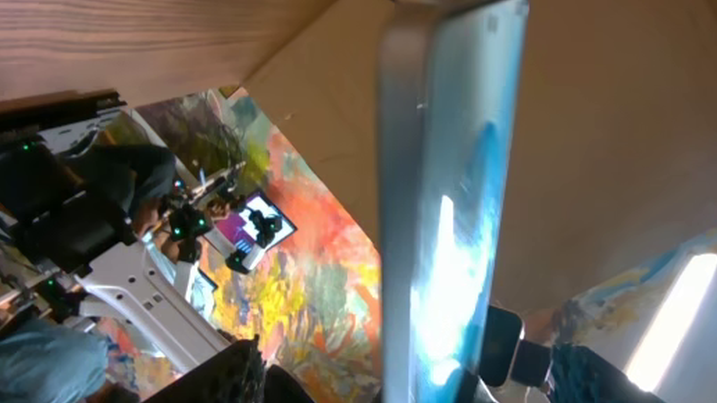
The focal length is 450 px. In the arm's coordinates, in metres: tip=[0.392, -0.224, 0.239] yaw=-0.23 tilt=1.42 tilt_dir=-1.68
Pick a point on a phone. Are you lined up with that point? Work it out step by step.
Phone: at (452, 36)
Where the gripper would land if lowered vertically: (413, 363)
Error right in the image ≈ 0.044 m
Error up in the image ≈ 0.012 m
Image right, in the arm's axes = (cos(yaw), sin(yaw)) = (cos(-0.23), sin(-0.23)) = (0.974, -0.228)
Image up, in the arm's axes = (-sin(yaw), cos(yaw)) = (0.228, 0.974)
Move = error right * image right + error up * image up = 0.044 * (0.974, -0.228) + 0.012 * (0.228, 0.974) = (0.046, 0.002) m
New position = tip + move = (0.392, -0.224) + (0.046, 0.002) = (0.438, -0.222) m
Length of the move = sqrt(0.046^2 + 0.002^2) = 0.046 m
Lined up (within 0.02 m)? 0.046 >= 0.02, so no
